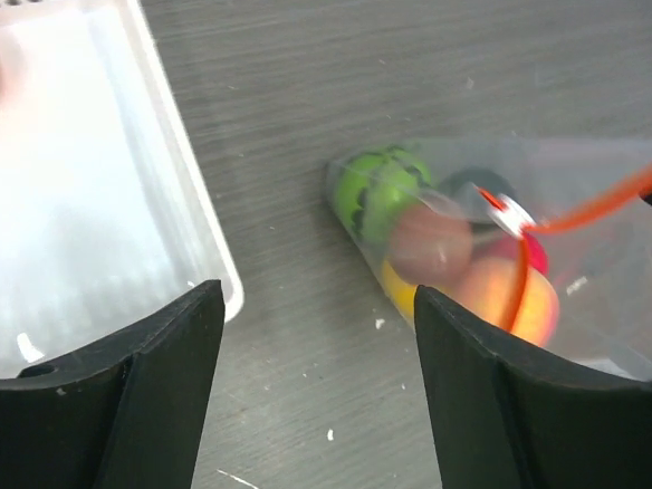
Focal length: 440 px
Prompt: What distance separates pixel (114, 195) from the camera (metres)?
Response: 0.353 metres.

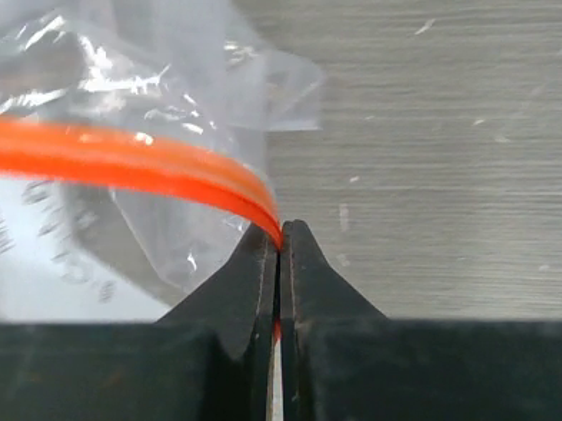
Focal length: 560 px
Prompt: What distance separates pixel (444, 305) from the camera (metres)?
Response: 0.343 metres.

